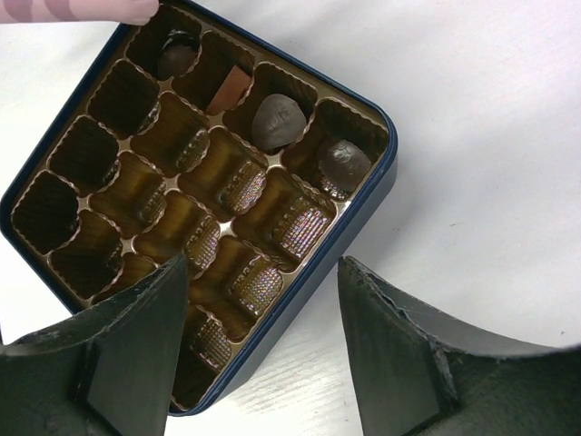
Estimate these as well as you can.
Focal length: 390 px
Query: What's the depth to pixel (248, 62)? Reply in plain English.
Result: Roughly 226 mm from the viewpoint.
Query: Quick one: depth of pixel (379, 227)? Reply in plain English.
Result: It's about 233 mm away.
Query: How much more distant than pixel (252, 358) is pixel (459, 169)? Reply in plain English.
Result: 31 mm more distance.
Query: Of the two, pixel (429, 345) and pixel (190, 42), which is closest to the camera? Reply in plain English.
Result: It looks like pixel (429, 345) is nearer.
Query: Checking: how far is pixel (459, 169) from pixel (252, 358)? Reply in plain English.
Result: About 154 mm apart.
Query: Report the depth value at pixel (433, 251). Reply in plain English.
Result: The depth is 223 mm.
Query: Can you measure pixel (190, 42) to pixel (429, 345)? Reply in plain English.
Result: About 237 mm, straight-line.
